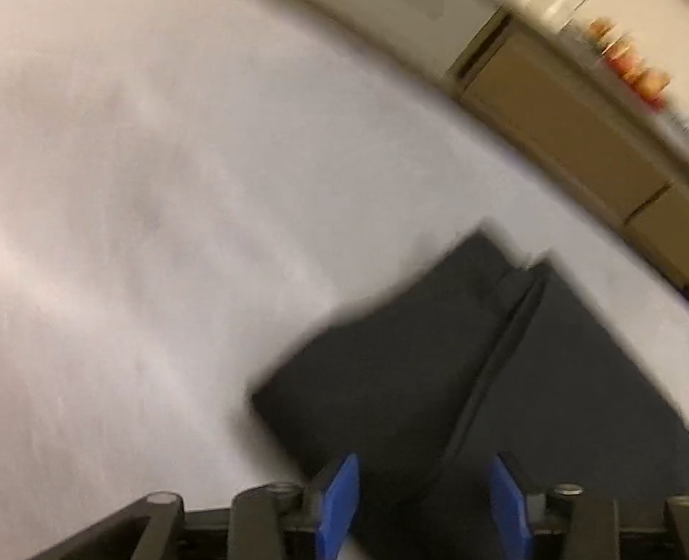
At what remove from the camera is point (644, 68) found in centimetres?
127.2

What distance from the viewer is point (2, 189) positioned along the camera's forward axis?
19.5cm

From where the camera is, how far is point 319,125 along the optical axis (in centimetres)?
33.1

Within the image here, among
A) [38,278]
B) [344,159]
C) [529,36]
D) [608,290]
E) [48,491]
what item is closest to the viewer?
[48,491]

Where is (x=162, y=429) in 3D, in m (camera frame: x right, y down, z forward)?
(-0.063, 0.049, 0.173)

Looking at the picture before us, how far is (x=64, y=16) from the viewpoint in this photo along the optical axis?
285mm

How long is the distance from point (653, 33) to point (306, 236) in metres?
1.600

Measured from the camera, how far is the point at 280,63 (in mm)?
358

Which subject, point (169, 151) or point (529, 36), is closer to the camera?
point (169, 151)

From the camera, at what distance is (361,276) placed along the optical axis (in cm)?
26.5

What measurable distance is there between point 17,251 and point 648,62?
1730mm

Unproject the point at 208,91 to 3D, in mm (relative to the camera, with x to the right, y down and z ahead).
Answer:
(-82, -111, 300)

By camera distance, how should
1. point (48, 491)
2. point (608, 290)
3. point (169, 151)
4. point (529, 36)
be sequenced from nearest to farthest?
point (48, 491) → point (169, 151) → point (608, 290) → point (529, 36)

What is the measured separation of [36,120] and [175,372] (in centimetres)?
14.7

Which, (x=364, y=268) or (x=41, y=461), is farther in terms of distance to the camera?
(x=364, y=268)

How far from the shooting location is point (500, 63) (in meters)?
1.220

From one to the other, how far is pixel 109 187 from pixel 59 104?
0.216 ft

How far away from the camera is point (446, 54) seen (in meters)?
1.269

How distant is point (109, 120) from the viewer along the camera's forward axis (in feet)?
0.814

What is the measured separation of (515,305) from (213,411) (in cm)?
15.6

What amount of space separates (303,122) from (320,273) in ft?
0.388

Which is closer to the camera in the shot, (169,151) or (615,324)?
(169,151)

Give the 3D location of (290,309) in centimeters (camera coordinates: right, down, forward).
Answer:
(-2.3, 1.2, 23.2)
